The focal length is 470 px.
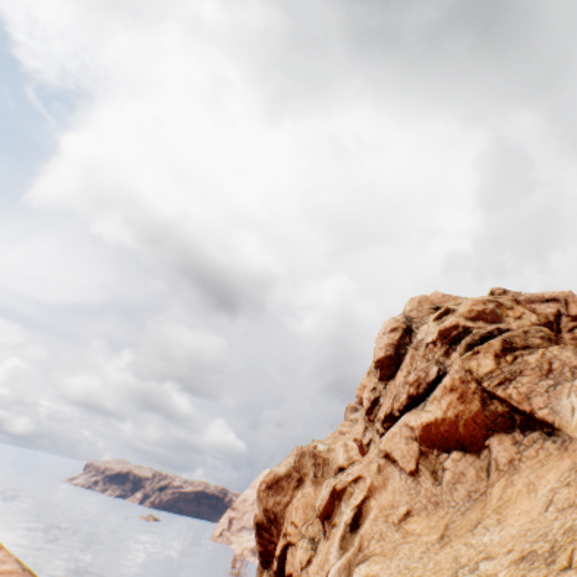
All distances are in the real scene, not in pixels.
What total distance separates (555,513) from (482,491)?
11.7 ft

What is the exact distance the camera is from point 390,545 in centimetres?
1908

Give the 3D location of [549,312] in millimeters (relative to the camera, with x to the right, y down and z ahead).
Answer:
(17879, 1763, 30027)

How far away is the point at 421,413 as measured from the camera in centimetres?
2330

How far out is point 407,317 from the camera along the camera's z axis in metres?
29.9

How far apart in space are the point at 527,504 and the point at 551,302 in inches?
691

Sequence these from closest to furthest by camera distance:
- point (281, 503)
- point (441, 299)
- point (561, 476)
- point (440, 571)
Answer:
point (440, 571) < point (561, 476) < point (441, 299) < point (281, 503)

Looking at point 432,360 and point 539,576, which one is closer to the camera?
point 539,576

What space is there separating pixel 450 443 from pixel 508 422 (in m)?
3.01

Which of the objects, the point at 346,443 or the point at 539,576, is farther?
the point at 346,443

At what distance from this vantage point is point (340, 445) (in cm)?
3564

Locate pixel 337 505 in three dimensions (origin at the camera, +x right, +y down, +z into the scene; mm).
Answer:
(2465, 10168, 22183)

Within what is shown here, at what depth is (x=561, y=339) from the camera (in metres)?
28.5

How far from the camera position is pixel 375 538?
19.7m

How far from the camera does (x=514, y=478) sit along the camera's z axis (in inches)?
774

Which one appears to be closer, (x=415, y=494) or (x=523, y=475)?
(x=523, y=475)

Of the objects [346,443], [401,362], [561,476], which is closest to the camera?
[561,476]

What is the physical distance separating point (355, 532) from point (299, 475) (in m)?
18.9

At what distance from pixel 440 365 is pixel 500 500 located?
766 centimetres

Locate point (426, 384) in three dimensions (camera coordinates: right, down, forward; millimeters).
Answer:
(7623, 5249, 24825)

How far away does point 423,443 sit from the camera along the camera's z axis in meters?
22.4

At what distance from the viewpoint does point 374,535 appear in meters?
19.8

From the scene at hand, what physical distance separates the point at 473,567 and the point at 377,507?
490 cm
